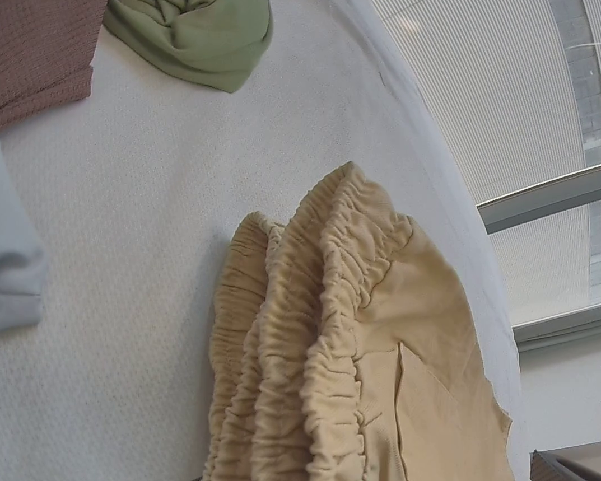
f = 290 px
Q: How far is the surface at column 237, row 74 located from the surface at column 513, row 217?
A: around 141.5cm
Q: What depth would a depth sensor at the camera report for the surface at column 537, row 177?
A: around 110.3cm
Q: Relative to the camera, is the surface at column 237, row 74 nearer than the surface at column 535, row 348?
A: yes
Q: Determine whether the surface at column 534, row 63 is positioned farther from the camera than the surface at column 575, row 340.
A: no
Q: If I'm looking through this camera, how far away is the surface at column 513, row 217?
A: around 114.3cm
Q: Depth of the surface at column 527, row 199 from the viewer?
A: around 112.6cm
